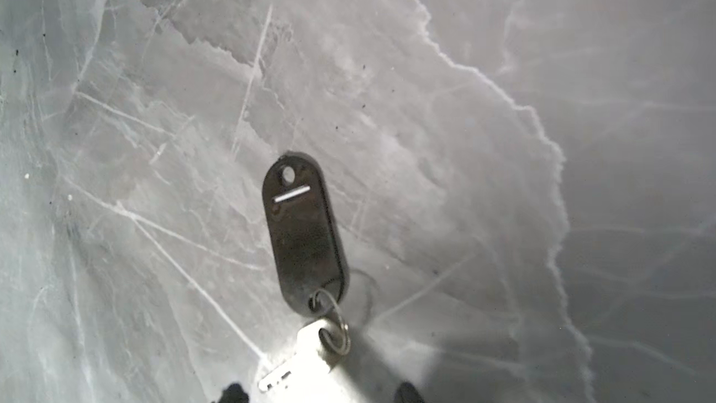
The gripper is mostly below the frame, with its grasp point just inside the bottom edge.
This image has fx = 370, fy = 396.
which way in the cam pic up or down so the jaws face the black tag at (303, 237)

Move up in the image.

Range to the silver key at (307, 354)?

0.118 meters, roughly.

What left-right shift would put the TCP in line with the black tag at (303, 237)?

Close to 0.003 meters left.

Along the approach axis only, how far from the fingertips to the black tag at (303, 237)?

Around 0.038 meters to go.

